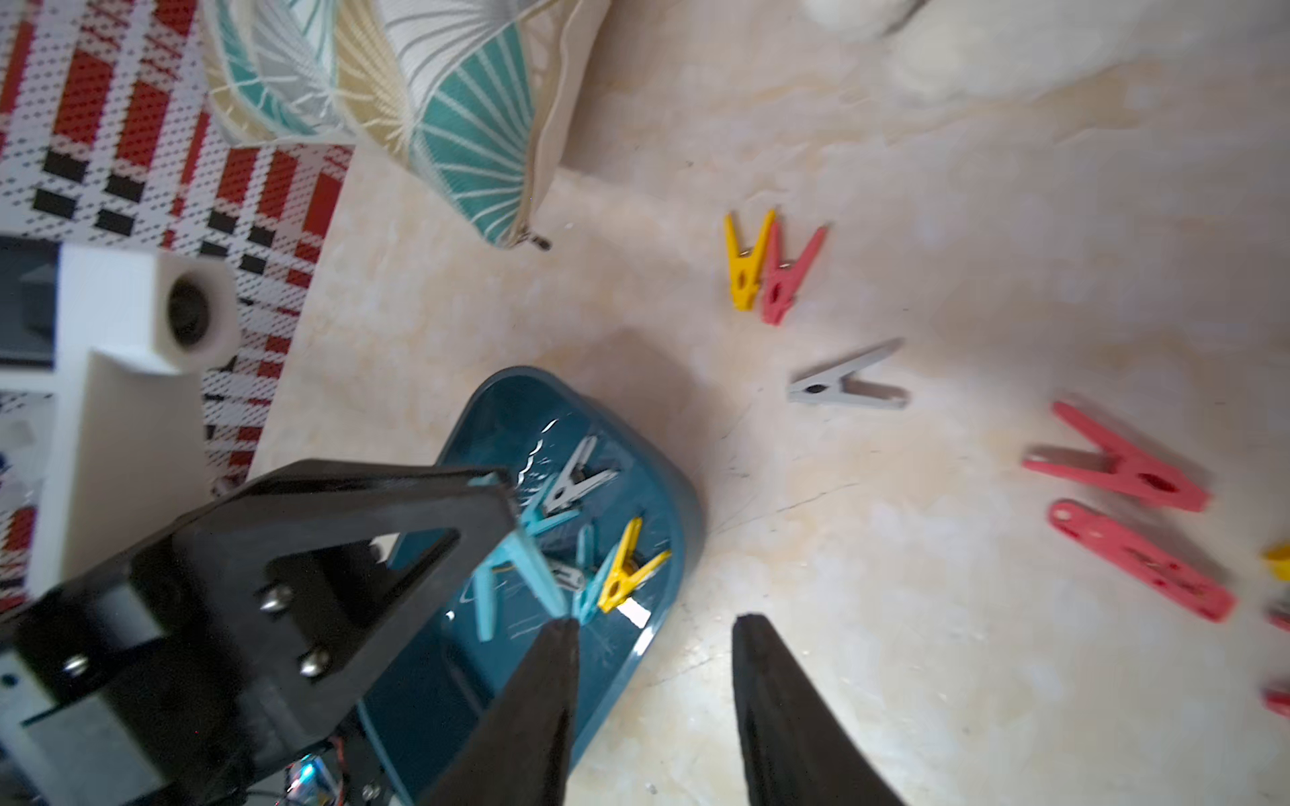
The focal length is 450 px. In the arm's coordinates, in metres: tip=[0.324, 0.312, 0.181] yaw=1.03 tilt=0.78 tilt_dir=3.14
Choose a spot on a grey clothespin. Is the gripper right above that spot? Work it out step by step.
Grey clothespin: at (837, 383)
Where the gripper would land: (799, 557)
Offset right in the image ~ 0.025 m
Offset up in the image ~ 0.084 m
Image right, in the arm's axes = (cos(yaw), sin(yaw)) = (cos(1.03), sin(1.03)) = (0.515, 0.857)
Image up, in the arm's axes = (-sin(yaw), cos(yaw)) = (-0.857, 0.515)
Move = offset right * image right + offset up * image up = 0.025 * (0.515, 0.857) + 0.084 * (-0.857, 0.515) = (-0.059, 0.065) m
Goal = tip + move = (0.324, 0.312) + (-0.059, 0.065) = (0.265, 0.377) m
Distance to move = sqrt((-0.059)**2 + 0.065**2) = 0.088 m
Lined up (within 0.02 m)? 0.088 >= 0.02, so no
